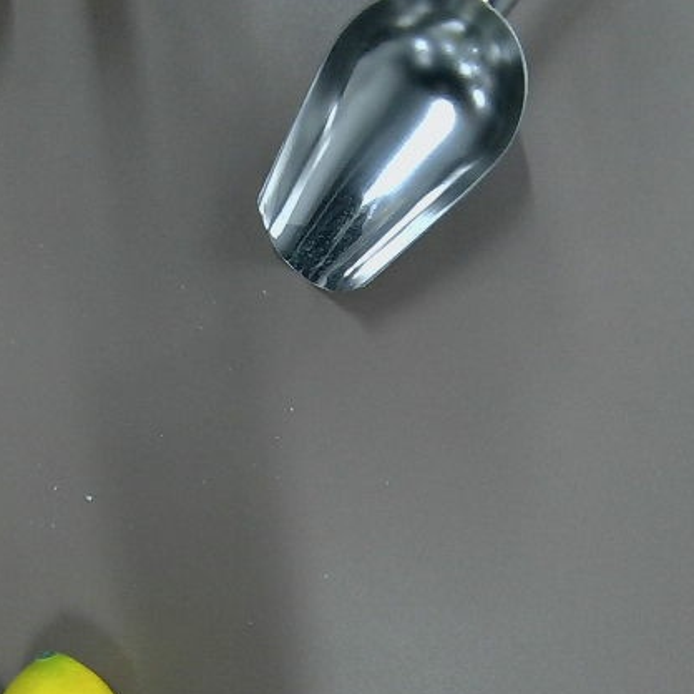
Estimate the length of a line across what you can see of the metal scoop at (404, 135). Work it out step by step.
Physical span: about 9.5 cm
Edges: (312, 83), (481, 179)
Apparent span = sqrt((481 - 312)^2 + (179 - 83)^2) = 194 px
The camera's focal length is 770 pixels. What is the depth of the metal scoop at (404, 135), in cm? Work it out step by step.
Distance = focal length * physical span / apparent span = 770 * 9.5 / 194 = 37.7 cm
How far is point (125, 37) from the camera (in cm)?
42.0
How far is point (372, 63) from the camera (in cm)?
37.5
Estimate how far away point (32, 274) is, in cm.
42.1
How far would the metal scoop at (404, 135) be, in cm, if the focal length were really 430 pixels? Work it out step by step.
Distance = focal length * physical span / apparent span = 430 * 9.5 / 194 = 21.1 cm
